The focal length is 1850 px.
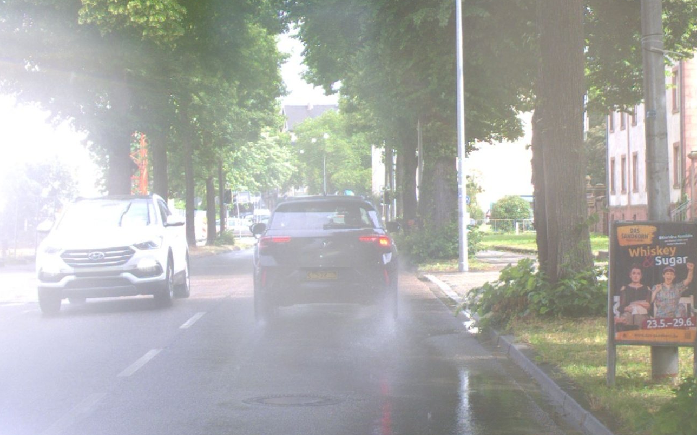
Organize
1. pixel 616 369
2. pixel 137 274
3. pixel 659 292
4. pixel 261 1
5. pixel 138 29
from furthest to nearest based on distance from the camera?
1. pixel 261 1
2. pixel 138 29
3. pixel 137 274
4. pixel 616 369
5. pixel 659 292

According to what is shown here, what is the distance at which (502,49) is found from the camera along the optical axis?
142ft

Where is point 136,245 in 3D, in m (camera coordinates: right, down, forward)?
(-3.04, 0.39, 26.57)

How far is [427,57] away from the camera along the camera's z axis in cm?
4369

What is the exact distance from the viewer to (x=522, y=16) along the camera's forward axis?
141 ft

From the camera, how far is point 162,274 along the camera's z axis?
26484 mm

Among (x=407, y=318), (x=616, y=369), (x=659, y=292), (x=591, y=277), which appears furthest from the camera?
(x=407, y=318)

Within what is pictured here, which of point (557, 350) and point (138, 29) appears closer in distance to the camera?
point (557, 350)

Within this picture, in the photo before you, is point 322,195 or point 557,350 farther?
point 322,195

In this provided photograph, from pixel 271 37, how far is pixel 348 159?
42.0 metres

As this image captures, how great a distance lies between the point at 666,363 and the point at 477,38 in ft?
85.7

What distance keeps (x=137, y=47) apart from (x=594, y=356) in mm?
32664

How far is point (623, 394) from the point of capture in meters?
12.8

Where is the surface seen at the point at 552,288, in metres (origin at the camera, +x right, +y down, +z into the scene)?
(2.09, 0.73, 19.01)

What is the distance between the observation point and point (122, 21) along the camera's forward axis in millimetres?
41784

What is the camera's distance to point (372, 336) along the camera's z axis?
21.6m

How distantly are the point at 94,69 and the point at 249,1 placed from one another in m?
9.19

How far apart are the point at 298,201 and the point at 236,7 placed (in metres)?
37.0

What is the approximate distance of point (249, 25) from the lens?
5698cm

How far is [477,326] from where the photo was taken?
2103 centimetres

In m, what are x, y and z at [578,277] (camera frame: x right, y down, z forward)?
(2.40, 0.62, 19.26)

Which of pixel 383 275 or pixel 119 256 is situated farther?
pixel 119 256

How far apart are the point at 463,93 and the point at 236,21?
15508 mm
